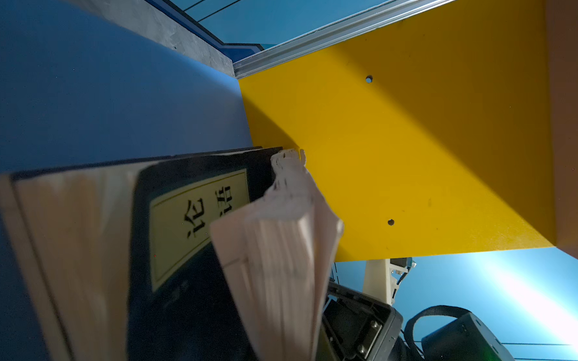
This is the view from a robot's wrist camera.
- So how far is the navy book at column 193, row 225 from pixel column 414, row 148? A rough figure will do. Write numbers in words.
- one hundred ninety-one millimetres
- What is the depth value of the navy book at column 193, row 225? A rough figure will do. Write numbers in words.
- one hundred millimetres
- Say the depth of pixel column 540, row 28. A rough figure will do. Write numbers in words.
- one hundred sixty-two millimetres
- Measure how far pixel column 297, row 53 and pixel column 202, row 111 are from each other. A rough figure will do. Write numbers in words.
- four hundred fifty-eight millimetres
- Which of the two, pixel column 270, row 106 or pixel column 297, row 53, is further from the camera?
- pixel column 297, row 53
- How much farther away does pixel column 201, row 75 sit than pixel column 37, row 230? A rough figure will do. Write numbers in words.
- one hundred eight millimetres
